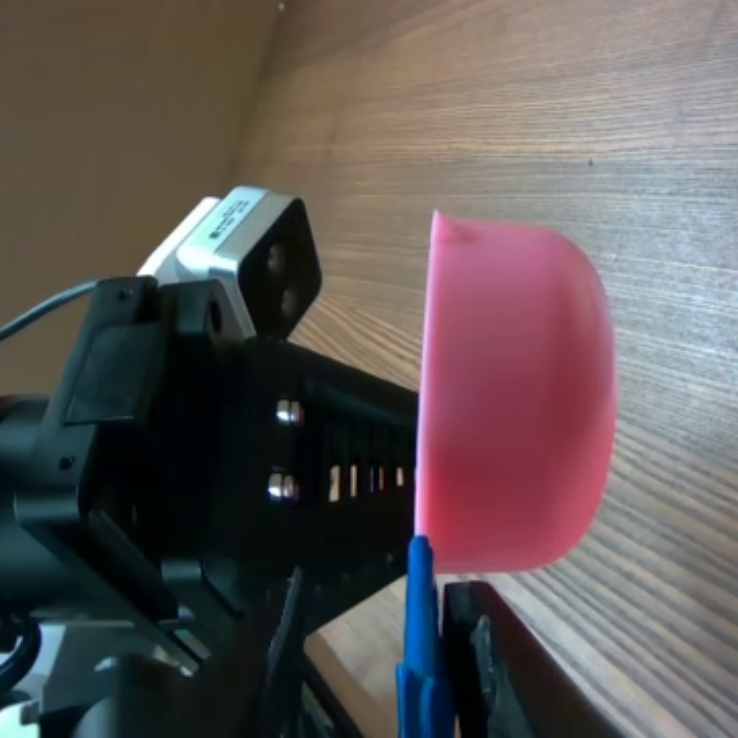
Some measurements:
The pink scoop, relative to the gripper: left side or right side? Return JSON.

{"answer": "right"}

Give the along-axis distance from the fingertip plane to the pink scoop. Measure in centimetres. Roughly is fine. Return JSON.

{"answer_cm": 3}

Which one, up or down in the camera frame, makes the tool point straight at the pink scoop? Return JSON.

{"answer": "up"}

